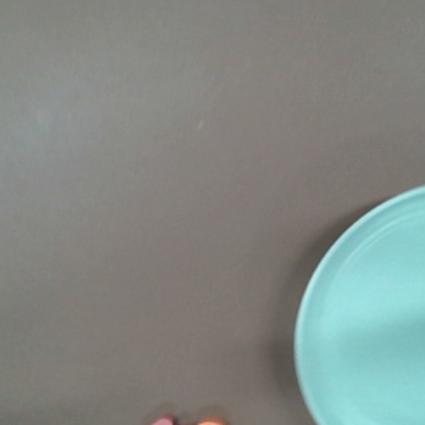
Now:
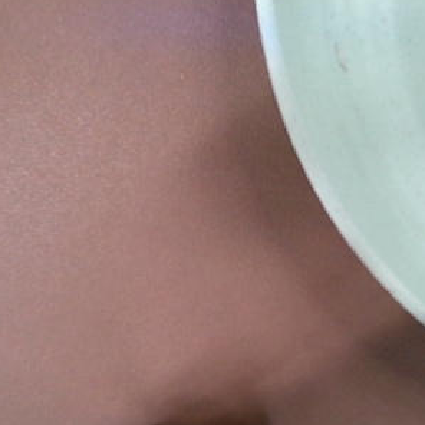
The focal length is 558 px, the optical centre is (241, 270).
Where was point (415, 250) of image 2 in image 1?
[319, 383]
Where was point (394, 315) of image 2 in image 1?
[304, 398]
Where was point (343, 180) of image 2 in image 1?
[306, 355]
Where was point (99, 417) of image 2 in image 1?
[177, 392]
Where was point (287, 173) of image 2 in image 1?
[288, 335]
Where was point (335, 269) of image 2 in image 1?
[290, 374]
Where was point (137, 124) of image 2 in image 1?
[243, 296]
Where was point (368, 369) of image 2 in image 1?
[286, 414]
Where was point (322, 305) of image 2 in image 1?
[280, 384]
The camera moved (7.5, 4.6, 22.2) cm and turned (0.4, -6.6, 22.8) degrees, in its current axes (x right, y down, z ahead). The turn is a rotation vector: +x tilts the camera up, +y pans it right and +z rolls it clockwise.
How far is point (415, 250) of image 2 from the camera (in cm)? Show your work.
Match in image 1: (319, 383)
Lens distortion: small
Corrected for the turn = (319, 383) rotated by (-0.4, 6.6, -22.8) degrees = (424, 337)
Disparity in y = 337 - 250 = 87 px
Pixels from centre = 337 - 270 = 67 px
Depth = (focal length · move down - pixels from centre · move ahead) / disparity = (558 · 4.6 - 67 · 22.2) / 87 = (2566.8 - 1487.4) / 87 = 1079.4 / 87 = 12.4 cm
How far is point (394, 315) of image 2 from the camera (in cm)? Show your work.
Match in image 1: (304, 398)
Lens distortion: small
Corrected for the turn = (304, 398) rotated by (-0.4, 6.6, -22.8) degrees = (416, 357)
Disparity in y = 357 - 315 = 42 px
Pixels from centre = 357 - 270 = 87 px
Depth = (focal length · move down - pixels from centre · move ahead) / disparity = (558 · 4.6 - 87 · 22.2) / 42 = (2566.8 - 1931.4) / 42 = 635.4 / 42 = 15.1 cm
